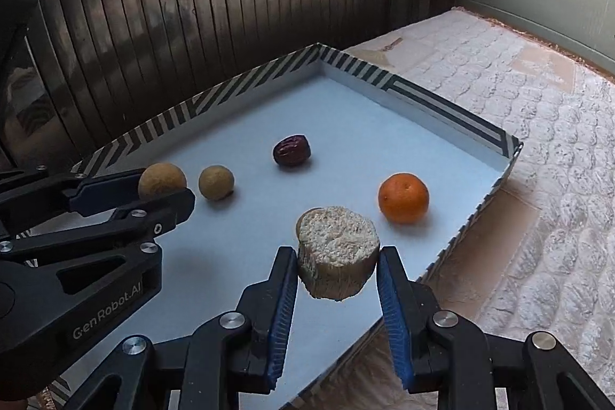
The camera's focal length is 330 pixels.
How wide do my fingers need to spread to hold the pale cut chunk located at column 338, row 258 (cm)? I'd put it at 2.8 centimeters.
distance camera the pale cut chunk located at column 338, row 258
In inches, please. Its depth is about 4.2 inches.
